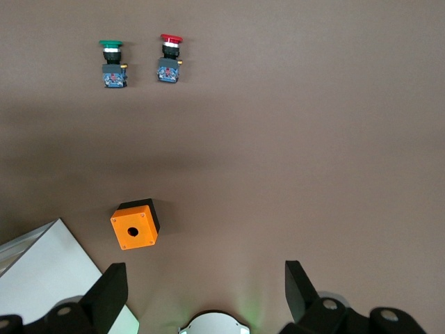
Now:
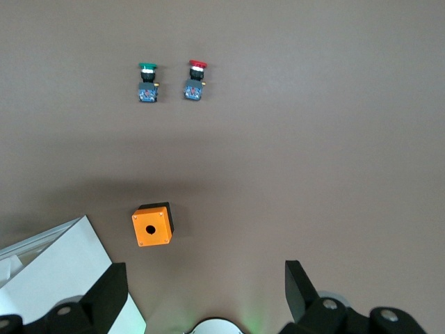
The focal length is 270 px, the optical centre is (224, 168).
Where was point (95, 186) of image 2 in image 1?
[66, 187]
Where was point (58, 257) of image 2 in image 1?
[29, 273]
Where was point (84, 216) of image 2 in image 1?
[58, 220]
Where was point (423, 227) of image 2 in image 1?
[425, 207]
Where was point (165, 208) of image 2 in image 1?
[147, 207]
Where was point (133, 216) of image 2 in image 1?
[112, 219]
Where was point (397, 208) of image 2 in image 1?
[398, 190]
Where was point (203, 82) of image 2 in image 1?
[179, 60]
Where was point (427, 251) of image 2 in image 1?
[427, 231]
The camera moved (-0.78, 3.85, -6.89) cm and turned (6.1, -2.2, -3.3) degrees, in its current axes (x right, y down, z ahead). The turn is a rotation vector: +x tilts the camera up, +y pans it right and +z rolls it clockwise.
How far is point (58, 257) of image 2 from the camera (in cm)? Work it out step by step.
Same point in image 1: (29, 273)
Lens distortion: small
Without the rotation = (29, 273) rotated by (-6.1, 2.2, 3.3) degrees = (29, 293)
Disparity in y = 293 − 257 = 36 px
Pixels from centre = 293 − 168 = 125 px
Depth = (focal length × move down − pixels from centre × move ahead) / disparity = (270 × 3.85 − 125 × (-6.89)) / 36 = (1039.5 − (-861.25)) / 36 = 1900.75 / 36 = 52.8 cm
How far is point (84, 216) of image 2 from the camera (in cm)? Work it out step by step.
Same point in image 1: (58, 220)
Lens distortion: small
Without the rotation = (58, 220) rotated by (-6.1, 2.2, 3.3) degrees = (65, 239)
Disparity in y = 239 − 216 = 23 px
Pixels from centre = 239 − 168 = 71 px
Depth = (focal length × move down − pixels from centre × move ahead) / disparity = (270 × 3.85 − 71 × (-6.89)) / 23 = (1039.5 − (-489.19)) / 23 = 1528.69 / 23 = 66.5 cm
